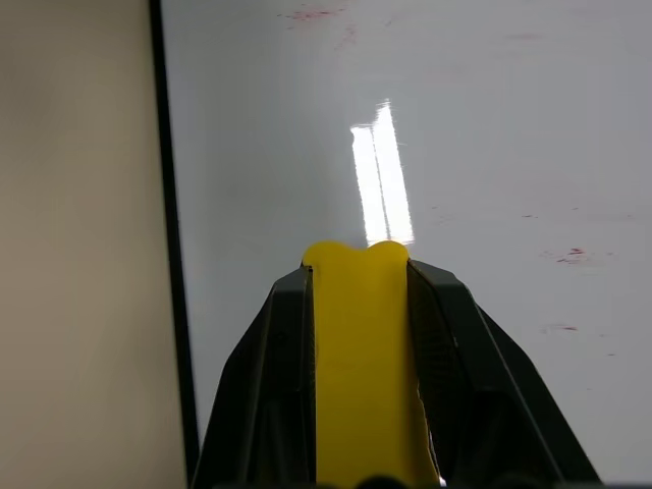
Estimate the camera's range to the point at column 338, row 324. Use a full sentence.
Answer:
The point at column 338, row 324 is at a depth of 89 millimeters.
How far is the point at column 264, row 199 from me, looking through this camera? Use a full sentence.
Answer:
The distance between the camera and the point at column 264, row 199 comes out to 134 millimeters.
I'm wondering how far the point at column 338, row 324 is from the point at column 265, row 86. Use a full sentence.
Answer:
The vector from the point at column 265, row 86 to the point at column 338, row 324 has a length of 94 millimeters.
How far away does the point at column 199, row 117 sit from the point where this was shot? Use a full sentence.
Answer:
The image puts the point at column 199, row 117 at a depth of 139 millimeters.
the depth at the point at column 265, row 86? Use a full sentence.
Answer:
From the viewpoint of this photo, the point at column 265, row 86 is 142 millimeters away.
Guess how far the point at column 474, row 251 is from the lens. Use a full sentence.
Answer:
The depth of the point at column 474, row 251 is 130 millimeters.
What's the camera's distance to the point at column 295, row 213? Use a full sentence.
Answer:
The range from the camera to the point at column 295, row 213 is 133 millimeters.
